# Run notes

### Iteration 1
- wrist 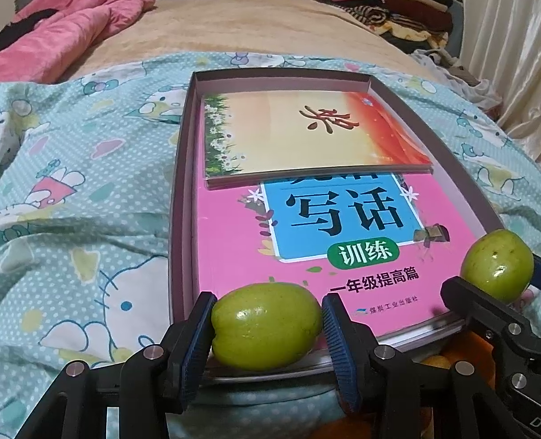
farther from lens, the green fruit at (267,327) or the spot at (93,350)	the spot at (93,350)
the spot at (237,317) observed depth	9.9 centimeters

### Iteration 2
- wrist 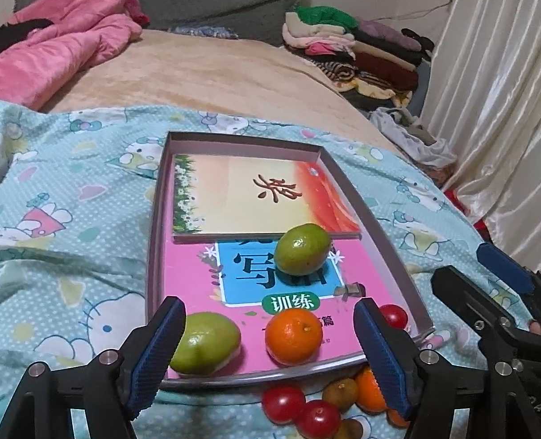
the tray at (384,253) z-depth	27.1 centimeters
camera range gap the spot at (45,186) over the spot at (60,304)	6.6 centimeters
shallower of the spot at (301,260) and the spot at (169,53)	the spot at (301,260)
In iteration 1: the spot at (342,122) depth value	25.1 centimeters
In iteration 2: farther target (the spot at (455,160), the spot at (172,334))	the spot at (455,160)
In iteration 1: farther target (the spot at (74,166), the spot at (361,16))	the spot at (361,16)
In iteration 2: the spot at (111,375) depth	6.2 centimeters
